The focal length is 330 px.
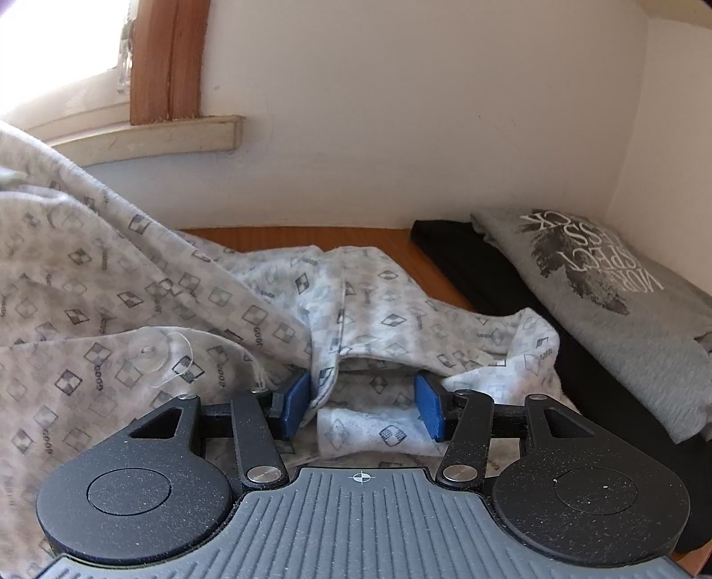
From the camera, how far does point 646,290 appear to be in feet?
0.846

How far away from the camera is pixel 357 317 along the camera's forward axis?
5.71 inches

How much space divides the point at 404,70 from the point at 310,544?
341 mm

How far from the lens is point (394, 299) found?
0.514ft

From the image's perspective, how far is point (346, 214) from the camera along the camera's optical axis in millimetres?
333

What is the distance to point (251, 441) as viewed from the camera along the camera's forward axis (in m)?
0.067

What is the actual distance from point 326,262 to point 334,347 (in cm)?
6.2

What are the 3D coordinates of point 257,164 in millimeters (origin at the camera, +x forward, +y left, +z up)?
(281, 100, 124)

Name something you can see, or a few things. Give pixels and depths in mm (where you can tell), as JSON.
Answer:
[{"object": "folded grey printed shirt", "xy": [623, 303], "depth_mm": 222}, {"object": "white patterned garment", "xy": [134, 285]}, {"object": "wooden table", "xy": [285, 238], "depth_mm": 304}]

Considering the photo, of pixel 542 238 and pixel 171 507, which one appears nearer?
pixel 171 507

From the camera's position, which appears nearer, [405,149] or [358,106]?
[358,106]

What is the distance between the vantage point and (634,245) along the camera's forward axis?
38.7 cm

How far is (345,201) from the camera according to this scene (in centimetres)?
32.5

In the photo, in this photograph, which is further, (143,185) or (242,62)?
(143,185)

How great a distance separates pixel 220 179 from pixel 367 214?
154mm

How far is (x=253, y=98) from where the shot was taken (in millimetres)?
245

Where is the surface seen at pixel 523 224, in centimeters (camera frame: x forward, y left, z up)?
(32.6, -17.2, 8.0)

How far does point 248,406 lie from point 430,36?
1.113ft
